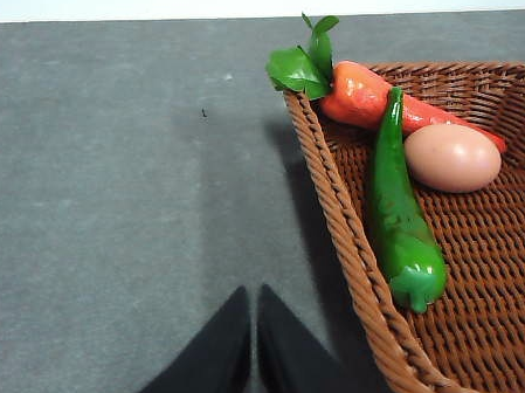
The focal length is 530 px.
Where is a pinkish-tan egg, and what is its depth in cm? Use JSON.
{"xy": [450, 159], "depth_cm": 33.2}
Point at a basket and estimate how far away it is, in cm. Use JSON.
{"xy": [339, 206], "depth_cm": 25.5}
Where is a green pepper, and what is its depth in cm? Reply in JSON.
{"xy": [401, 232], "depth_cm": 27.0}
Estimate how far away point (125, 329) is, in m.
0.27
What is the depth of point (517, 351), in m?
0.25
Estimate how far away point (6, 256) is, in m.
0.31
